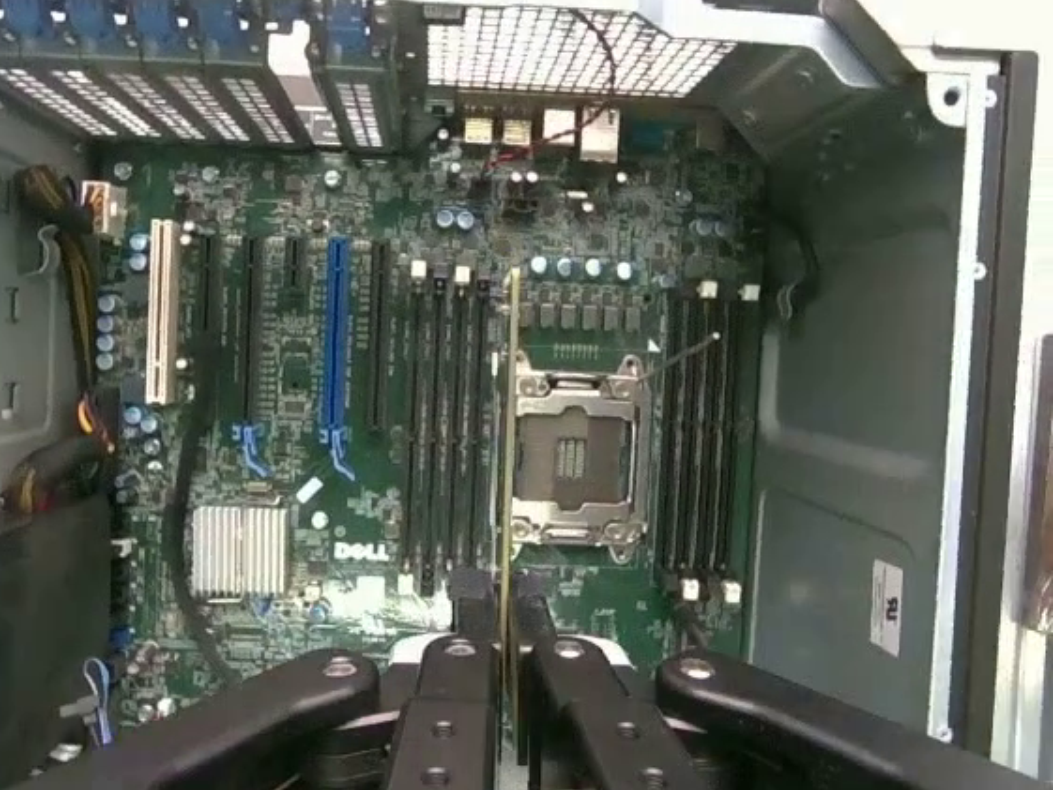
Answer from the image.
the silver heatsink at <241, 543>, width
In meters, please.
Approx. 0.046 m.
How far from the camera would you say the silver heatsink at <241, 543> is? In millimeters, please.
Approx. 355 mm.
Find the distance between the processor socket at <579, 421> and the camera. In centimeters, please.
Approx. 35.9 cm.
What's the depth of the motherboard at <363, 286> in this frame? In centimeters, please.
Approx. 35.7 cm.
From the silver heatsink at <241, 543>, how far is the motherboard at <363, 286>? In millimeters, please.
Approx. 137 mm.
